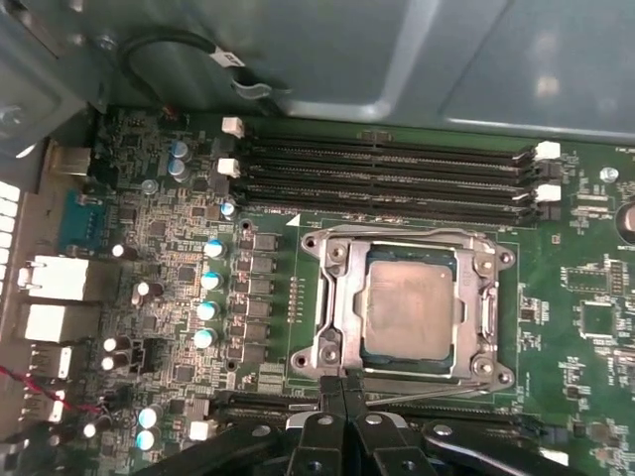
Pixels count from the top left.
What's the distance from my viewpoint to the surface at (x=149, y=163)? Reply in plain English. Depth: 20 centimeters.
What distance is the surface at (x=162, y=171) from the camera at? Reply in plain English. Its depth is about 20 centimeters.
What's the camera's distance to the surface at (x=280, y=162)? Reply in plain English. Somewhere near 19 centimeters.
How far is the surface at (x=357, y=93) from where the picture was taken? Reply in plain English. Estimated at 18 centimeters.
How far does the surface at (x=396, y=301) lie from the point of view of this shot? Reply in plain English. The depth is 18 centimeters.
